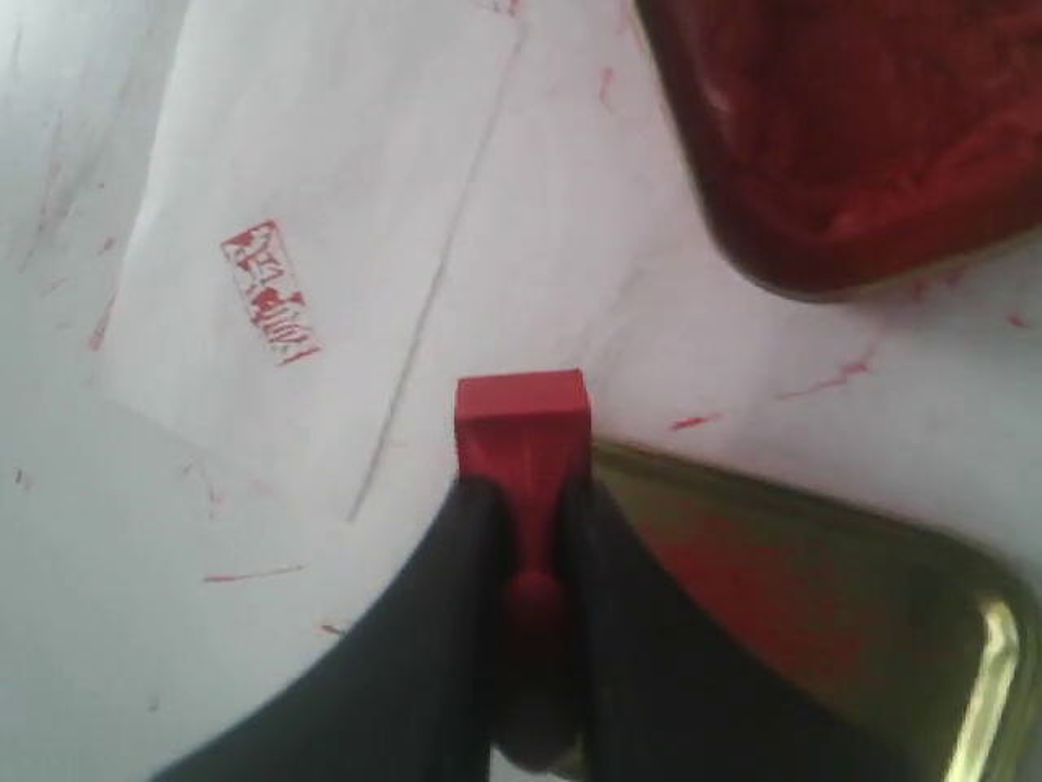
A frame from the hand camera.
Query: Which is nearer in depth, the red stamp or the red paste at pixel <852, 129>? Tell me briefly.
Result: Looks like the red paste.
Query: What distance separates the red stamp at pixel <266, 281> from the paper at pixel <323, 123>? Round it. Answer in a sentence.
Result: It comes to 5 cm.
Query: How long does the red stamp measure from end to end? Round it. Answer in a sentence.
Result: It's about 4 cm long.
